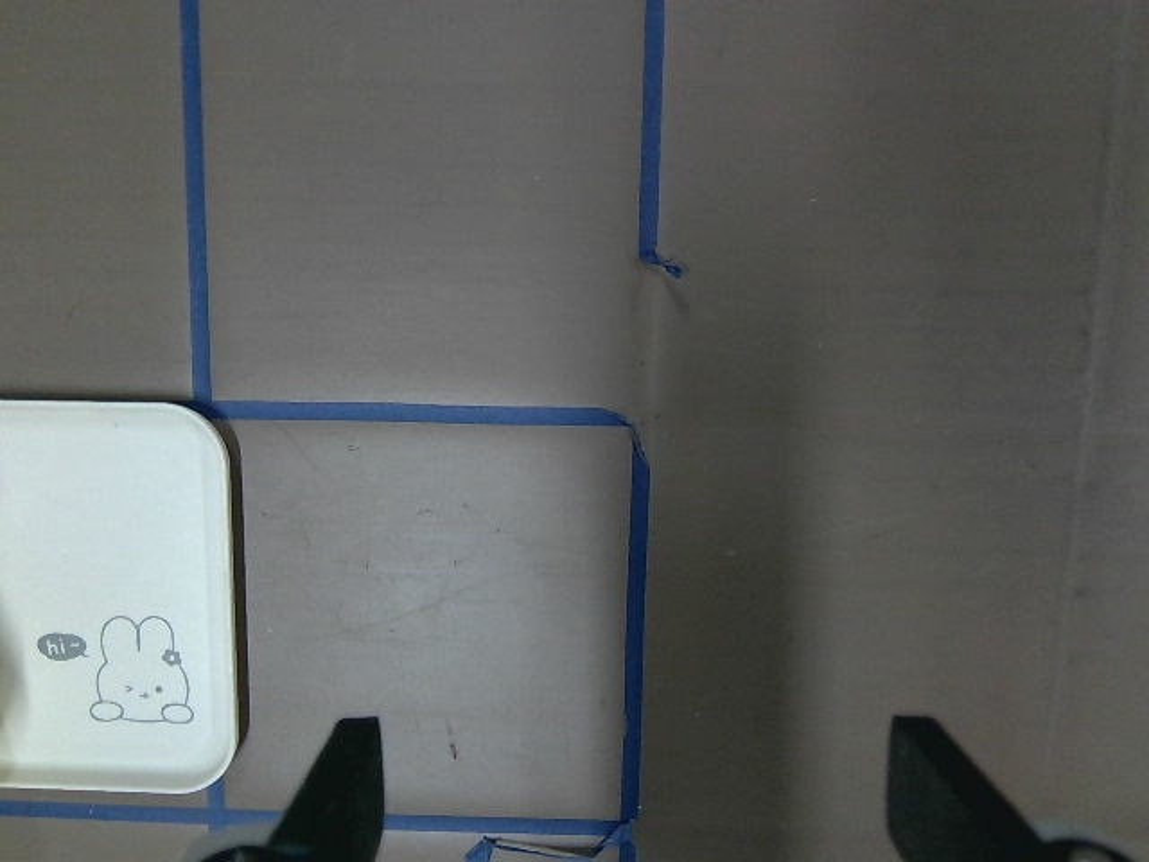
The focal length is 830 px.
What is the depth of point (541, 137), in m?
0.43
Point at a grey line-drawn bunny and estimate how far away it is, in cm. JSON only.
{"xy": [140, 681], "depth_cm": 47.6}
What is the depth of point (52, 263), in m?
0.45
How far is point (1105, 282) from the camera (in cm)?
44.1
